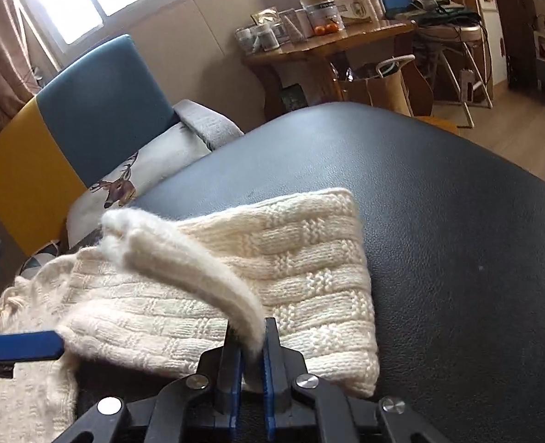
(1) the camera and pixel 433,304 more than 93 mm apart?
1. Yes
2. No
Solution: 1. Yes
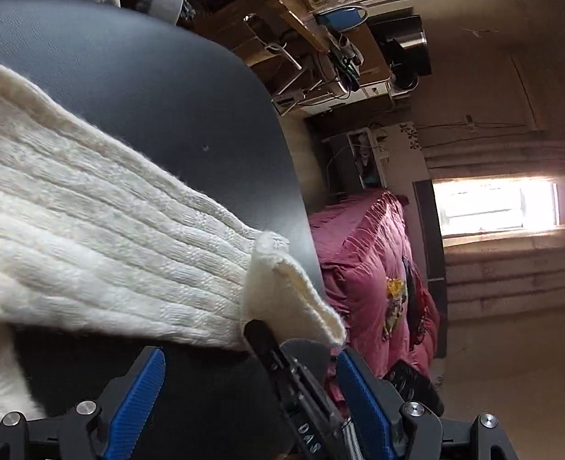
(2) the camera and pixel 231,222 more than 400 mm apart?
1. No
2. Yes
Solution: 1. No
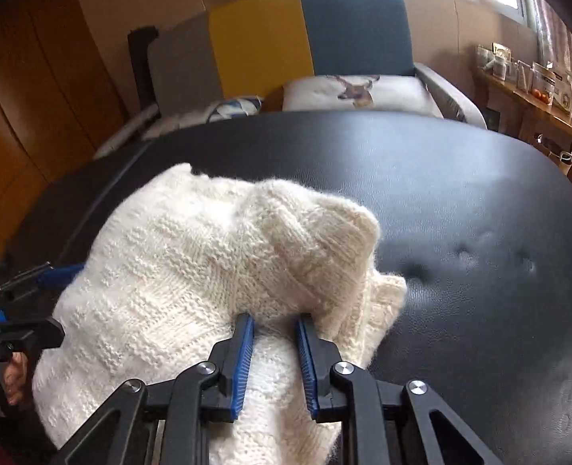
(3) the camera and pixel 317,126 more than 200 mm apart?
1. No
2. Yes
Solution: 2. Yes
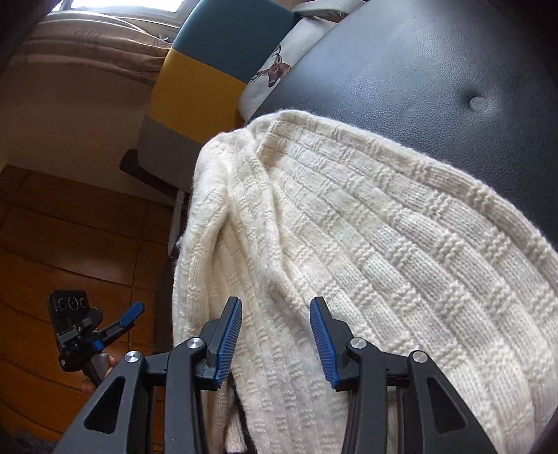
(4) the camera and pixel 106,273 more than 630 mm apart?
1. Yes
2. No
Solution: 1. Yes
